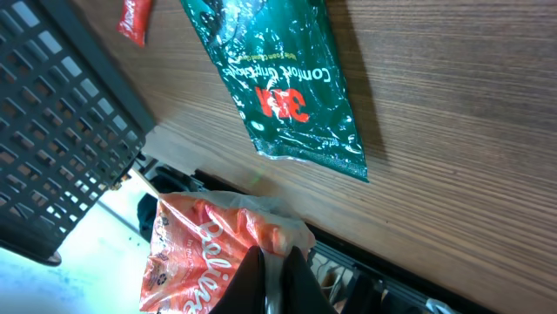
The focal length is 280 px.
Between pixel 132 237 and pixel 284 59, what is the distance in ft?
9.787

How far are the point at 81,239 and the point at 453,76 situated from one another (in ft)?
9.557

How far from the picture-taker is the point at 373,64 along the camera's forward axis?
0.569 feet

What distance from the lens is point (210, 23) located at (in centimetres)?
21.4

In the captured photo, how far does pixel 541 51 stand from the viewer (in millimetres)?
122

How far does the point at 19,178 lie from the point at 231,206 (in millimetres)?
419

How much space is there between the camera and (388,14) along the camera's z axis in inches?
5.79

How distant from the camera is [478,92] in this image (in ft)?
0.489

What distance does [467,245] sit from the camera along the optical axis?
25.2cm

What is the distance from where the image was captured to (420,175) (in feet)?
0.727

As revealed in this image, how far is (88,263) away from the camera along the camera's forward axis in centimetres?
241.5

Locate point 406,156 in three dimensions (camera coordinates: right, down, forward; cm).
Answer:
(10.0, 0.0, 21.6)

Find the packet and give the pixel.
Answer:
[193,253]

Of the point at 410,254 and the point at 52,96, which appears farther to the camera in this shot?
the point at 52,96

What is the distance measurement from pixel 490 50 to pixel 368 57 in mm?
61

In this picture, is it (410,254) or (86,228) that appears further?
(86,228)

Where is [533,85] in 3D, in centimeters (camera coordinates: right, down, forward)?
(12.2, -3.4, 13.3)

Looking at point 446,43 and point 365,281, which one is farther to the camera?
point 365,281
